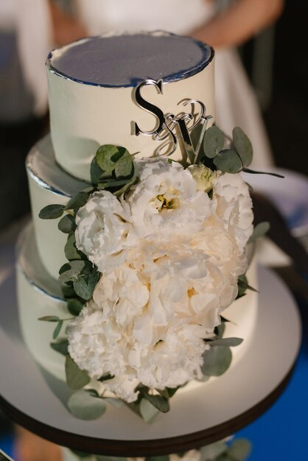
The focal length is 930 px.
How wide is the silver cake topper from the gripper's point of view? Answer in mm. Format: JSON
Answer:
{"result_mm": 86}
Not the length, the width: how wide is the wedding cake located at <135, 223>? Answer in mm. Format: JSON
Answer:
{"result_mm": 214}
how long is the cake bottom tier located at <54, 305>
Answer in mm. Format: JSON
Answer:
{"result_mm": 259}
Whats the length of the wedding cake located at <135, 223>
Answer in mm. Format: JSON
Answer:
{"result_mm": 366}
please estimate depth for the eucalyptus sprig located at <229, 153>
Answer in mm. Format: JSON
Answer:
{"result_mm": 903}
